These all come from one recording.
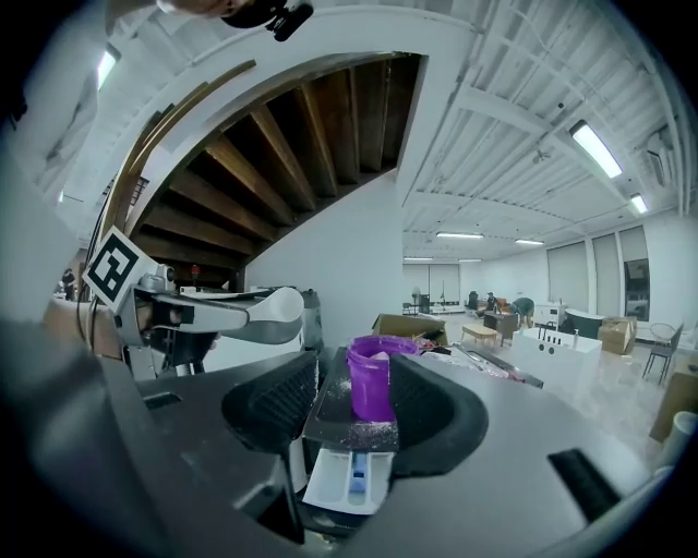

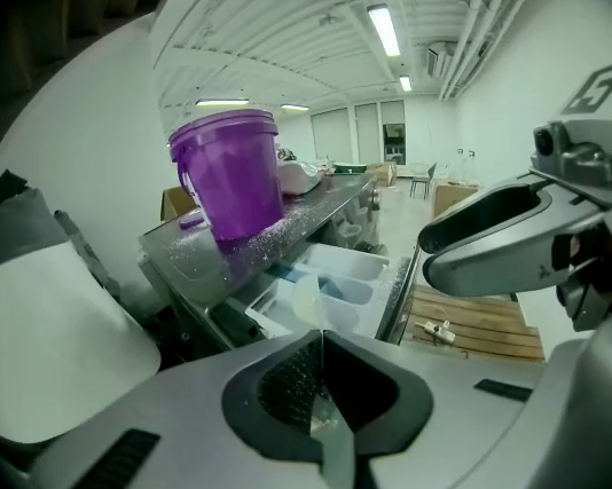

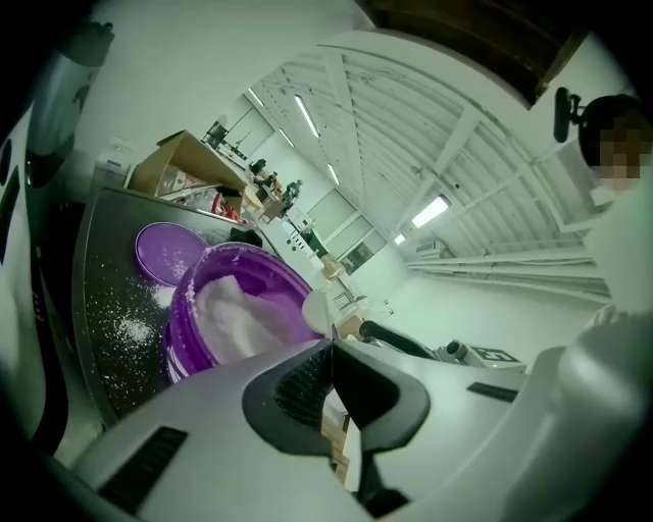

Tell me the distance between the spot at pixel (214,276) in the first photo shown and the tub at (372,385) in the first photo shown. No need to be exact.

2.0 meters

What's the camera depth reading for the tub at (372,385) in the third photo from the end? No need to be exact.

0.3 meters

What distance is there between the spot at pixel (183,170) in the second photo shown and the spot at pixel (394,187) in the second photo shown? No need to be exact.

5.1 meters

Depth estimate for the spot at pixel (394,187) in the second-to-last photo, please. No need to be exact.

4.3 meters

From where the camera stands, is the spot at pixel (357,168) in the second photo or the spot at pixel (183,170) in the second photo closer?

the spot at pixel (183,170) in the second photo

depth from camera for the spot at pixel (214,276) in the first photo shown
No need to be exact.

1.5 meters

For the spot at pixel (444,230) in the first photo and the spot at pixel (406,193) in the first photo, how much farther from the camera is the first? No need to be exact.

1.6 meters

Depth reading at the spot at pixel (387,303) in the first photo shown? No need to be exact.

1.7 meters

